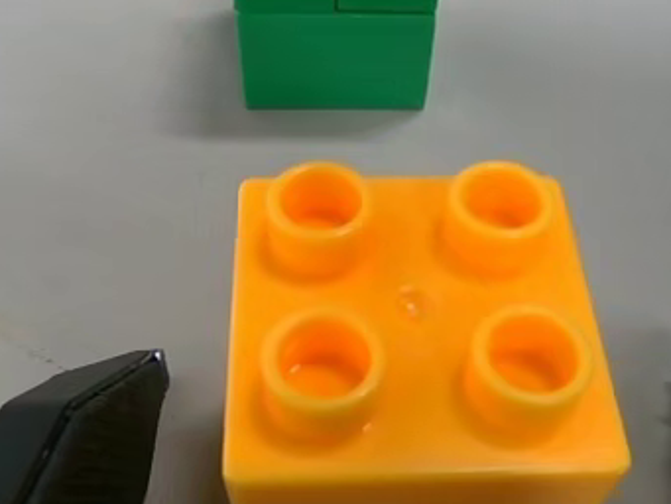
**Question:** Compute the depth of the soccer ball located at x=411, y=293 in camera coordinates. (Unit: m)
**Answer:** I can't find the soccer ball in this picture.

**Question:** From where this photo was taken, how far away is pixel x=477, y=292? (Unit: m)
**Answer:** 0.074 metres

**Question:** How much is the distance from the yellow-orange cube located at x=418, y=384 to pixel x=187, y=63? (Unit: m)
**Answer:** 0.101 metres

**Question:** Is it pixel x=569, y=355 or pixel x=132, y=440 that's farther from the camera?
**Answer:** pixel x=132, y=440

